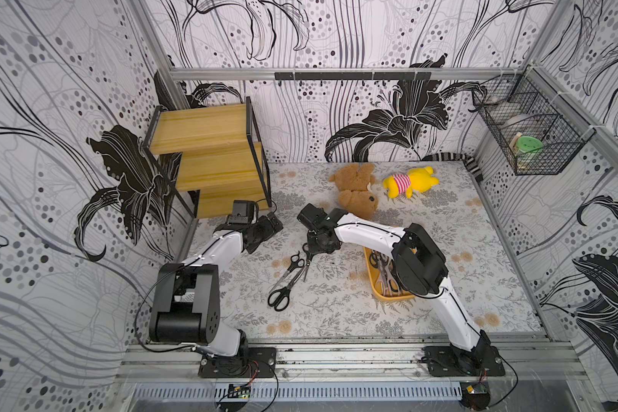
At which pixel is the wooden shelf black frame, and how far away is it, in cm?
(222, 170), 98.8 cm
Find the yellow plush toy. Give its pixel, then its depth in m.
(394, 185), 1.073 m
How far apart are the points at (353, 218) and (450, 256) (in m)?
0.469
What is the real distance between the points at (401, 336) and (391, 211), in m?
0.433
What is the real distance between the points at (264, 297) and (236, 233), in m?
0.328
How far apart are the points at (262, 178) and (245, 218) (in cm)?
24.7
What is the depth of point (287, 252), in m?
0.971
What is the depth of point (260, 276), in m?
0.914
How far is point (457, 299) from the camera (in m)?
0.615
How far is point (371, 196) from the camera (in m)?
0.993
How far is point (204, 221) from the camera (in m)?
1.055
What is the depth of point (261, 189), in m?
0.982
